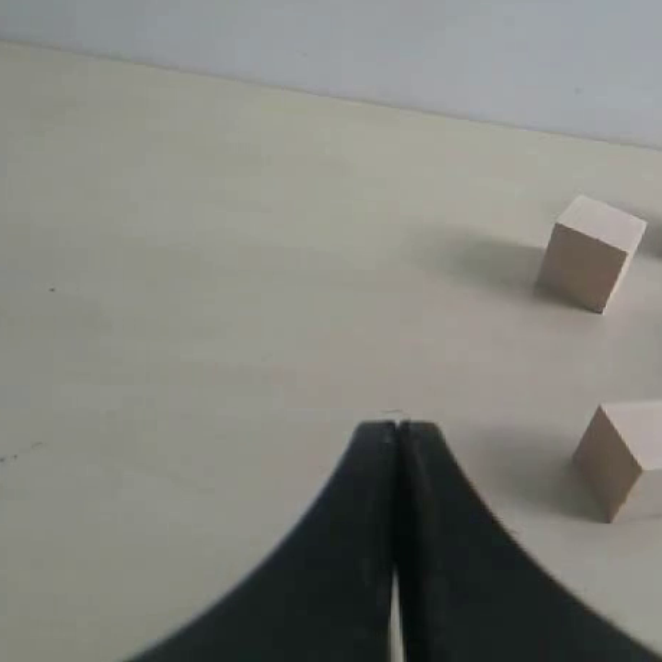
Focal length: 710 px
Input: Left of the end effector or right of it, where's the pale cube at (594, 250)?
Output: right
Input: Fingertips to the smallest cube at (643, 456): how far in inches?
Output: 8.8 in
Input: Ignoring left-right and up-down, how far ahead of the fingers along the gripper's axis is the pale cube at (594, 250) in inches?
Output: 12.4 in
